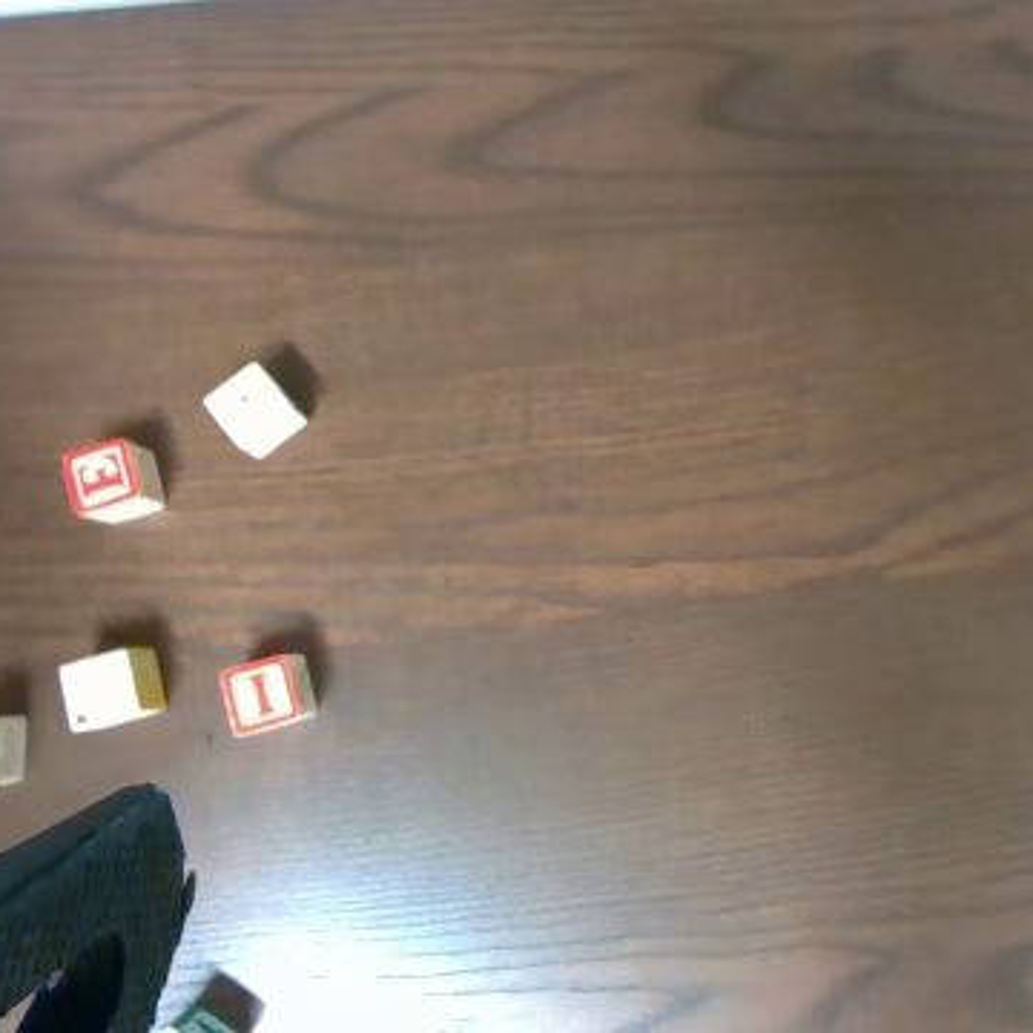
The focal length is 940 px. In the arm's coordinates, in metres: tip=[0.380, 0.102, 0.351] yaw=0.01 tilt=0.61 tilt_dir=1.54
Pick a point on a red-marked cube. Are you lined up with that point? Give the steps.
Red-marked cube: pixel (268, 692)
Going straight down, the gripper lands at: (601, 722)
Gap right in the picture ≈ -0.149 m
Gap up in the picture ≈ 0.012 m
Picture right, in the arm's axes = (cos(yaw), sin(yaw)) = (cos(0.01), sin(0.01)) = (1.000, 0.010)
Picture up, in the arm's axes = (-sin(yaw), cos(yaw)) = (-0.010, 1.000)
Move = gap right × picture right + gap up × picture up = -0.149 × (1.000, 0.010) + 0.012 × (-0.010, 1.000) = (-0.149, 0.011) m
New position = tip + move = (0.380, 0.102) + (-0.149, 0.011) = (0.231, 0.113) m
Length of the move = √((-0.149)² + 0.011²) = 0.149 m
Lined up (within 0.02 m)? 0.149 ≥ 0.02, so no
